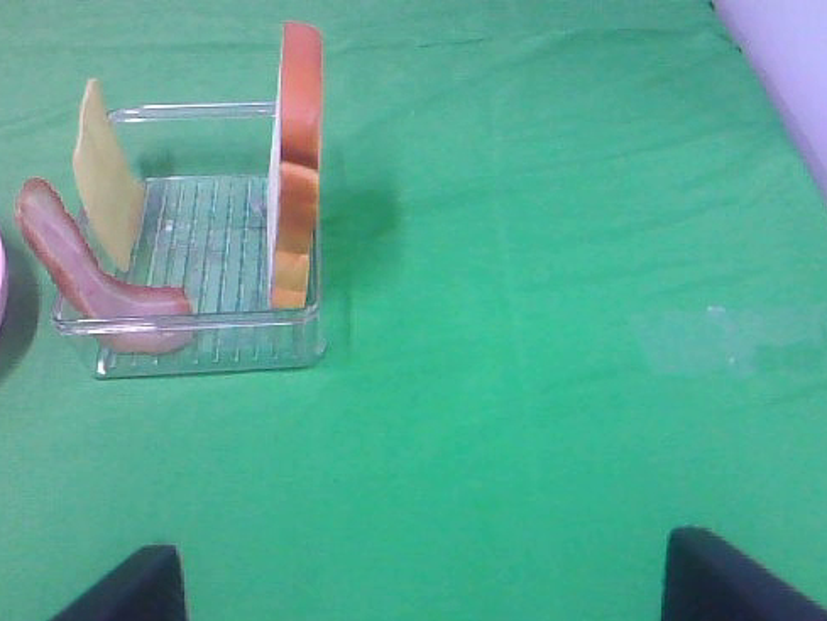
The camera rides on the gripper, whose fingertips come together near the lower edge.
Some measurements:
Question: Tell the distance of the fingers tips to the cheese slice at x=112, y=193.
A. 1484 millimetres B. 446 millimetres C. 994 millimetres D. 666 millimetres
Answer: B

